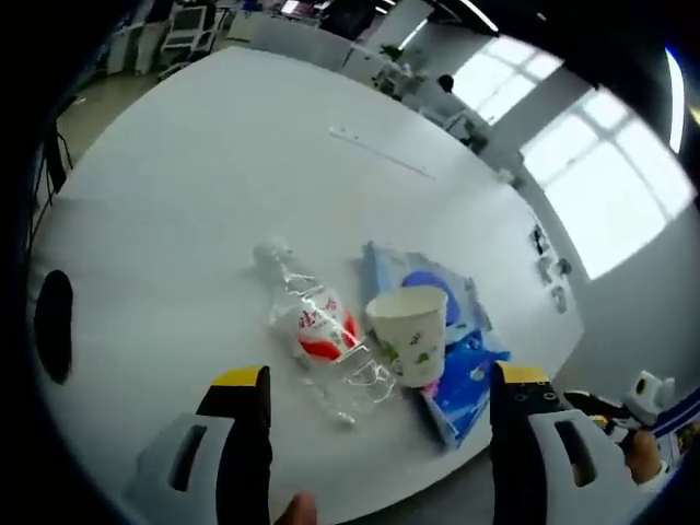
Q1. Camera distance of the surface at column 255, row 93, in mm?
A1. Approximately 342 millimetres.

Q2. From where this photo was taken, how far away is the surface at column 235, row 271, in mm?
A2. The camera is 191 millimetres from the surface at column 235, row 271.

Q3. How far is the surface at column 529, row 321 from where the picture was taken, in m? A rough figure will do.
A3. Estimated at 0.51 metres.

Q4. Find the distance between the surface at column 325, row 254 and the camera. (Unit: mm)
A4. Looks like 258 millimetres.

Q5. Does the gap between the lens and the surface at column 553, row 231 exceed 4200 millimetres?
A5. Nope.

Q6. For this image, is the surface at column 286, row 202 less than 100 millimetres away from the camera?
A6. Nope.

